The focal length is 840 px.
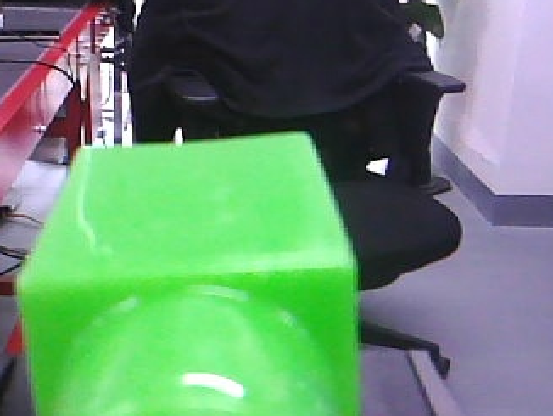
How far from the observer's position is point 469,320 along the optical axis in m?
2.197

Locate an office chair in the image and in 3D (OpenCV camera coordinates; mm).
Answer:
[284, 22], at (17, -404, 1821)

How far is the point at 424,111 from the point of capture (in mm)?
1825

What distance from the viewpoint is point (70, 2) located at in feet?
6.808

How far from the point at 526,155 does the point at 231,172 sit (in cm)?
263.6

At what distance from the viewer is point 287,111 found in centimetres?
181.6

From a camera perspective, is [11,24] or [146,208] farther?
[11,24]

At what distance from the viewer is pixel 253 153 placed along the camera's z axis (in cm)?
11.3

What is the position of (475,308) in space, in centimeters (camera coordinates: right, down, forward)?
(51.3, 25.8, 225.5)

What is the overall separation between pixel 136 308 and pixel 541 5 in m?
2.570

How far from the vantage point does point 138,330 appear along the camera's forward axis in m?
0.084

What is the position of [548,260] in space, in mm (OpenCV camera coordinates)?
(784, 150, 2537)

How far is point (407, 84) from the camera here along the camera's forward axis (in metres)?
1.828

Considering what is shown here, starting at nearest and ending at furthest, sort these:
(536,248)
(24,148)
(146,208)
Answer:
(146,208) < (24,148) < (536,248)

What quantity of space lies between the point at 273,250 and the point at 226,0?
1741 mm

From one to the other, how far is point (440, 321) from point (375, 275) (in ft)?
2.108

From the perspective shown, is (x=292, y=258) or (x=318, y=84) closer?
(x=292, y=258)

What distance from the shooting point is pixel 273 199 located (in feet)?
0.333
